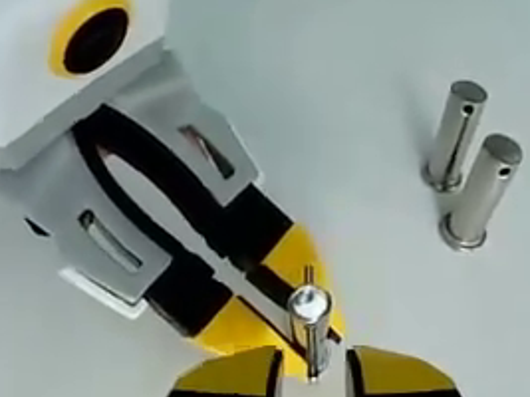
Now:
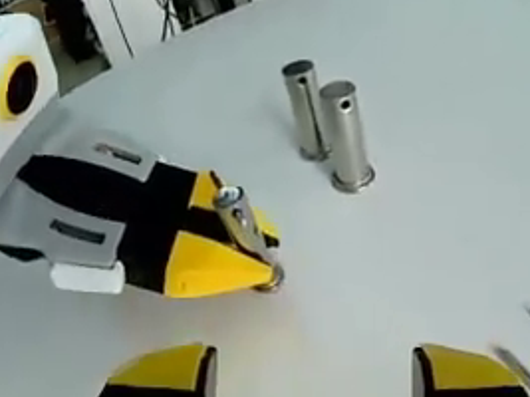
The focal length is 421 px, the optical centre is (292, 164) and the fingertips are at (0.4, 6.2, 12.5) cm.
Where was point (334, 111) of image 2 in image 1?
[488, 169]
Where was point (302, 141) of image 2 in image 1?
[431, 158]
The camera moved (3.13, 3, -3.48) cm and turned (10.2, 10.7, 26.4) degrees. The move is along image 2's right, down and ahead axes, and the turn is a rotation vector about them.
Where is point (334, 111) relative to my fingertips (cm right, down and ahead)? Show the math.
In image 1: (488, 169)
Lens distortion: too large to triangulate
Depth by eye ≈ 21.8 cm
Right of the camera = (x − centre x) × depth ÷ focal length = (334 − 292) × 21.8 ÷ 421 = 2.2 cm
Down from the camera = (y − centre y) × depth ÷ focal length = (111 − 164) × 21.8 ÷ 421 = -2.7 cm
From the fingertips = (right, down, depth) − fingertips = (2.2, -2.7, 21.8) − (0.4, 6.2, 12.5) = (1.8, -8.9, 9.3) cm
Would the fingertips close on that exact spot? no
